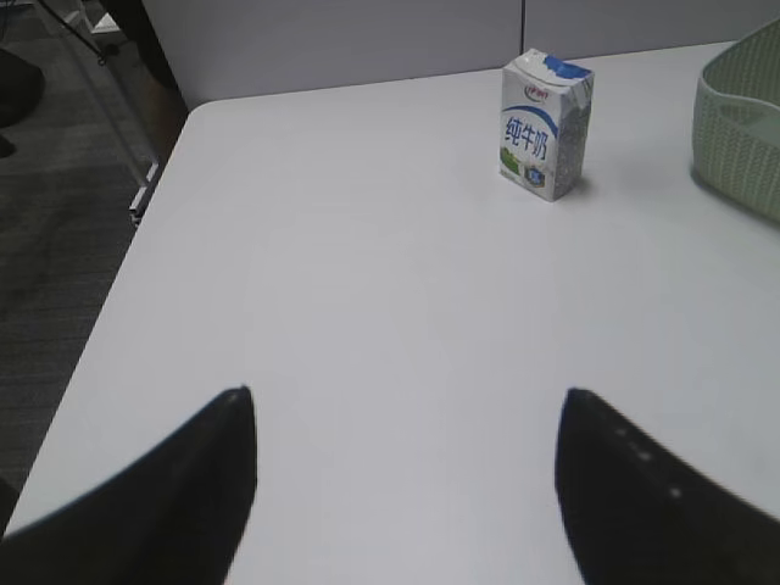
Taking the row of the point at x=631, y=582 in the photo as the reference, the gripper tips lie above it.
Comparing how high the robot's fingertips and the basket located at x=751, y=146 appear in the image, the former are lower.
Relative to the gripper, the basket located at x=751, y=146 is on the right.
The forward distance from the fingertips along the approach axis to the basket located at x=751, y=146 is 345mm.
